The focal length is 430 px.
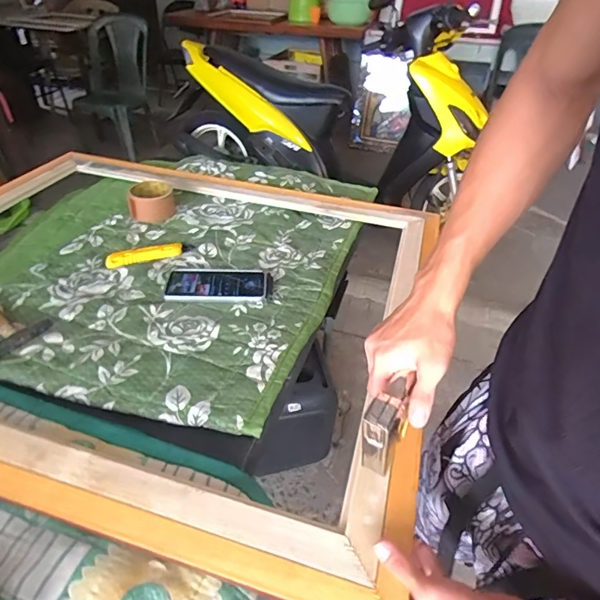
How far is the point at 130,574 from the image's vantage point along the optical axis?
0.373 meters

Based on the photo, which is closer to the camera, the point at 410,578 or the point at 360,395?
the point at 410,578

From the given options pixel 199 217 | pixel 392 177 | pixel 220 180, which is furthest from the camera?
pixel 392 177

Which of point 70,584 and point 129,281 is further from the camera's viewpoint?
point 129,281

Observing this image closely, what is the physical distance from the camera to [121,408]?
20.53 inches

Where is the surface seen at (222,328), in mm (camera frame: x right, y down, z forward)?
(-113, 42, 623)

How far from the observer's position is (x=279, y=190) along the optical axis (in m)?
0.985

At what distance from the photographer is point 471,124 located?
1822 mm

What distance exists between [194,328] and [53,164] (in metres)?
0.654

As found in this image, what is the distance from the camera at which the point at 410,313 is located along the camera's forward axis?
0.411 meters

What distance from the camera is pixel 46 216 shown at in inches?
34.60

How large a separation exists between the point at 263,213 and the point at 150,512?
636 mm

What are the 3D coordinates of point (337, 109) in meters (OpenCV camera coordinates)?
(0.177, -0.892, 2.009)

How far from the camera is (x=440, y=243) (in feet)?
1.352

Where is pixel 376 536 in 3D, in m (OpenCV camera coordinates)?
(0.070, 0.217, 0.395)

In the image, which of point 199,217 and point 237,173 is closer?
point 199,217

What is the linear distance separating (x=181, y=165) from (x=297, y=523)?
0.911 m

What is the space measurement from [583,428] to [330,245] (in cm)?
62.7

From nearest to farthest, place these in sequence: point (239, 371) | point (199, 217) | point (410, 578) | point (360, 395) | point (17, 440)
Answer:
point (410, 578) → point (17, 440) → point (239, 371) → point (199, 217) → point (360, 395)

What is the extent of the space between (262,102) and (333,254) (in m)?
1.633

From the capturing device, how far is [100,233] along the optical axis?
2.703 ft

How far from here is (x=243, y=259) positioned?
2.553 feet

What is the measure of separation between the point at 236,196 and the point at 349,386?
2.879ft
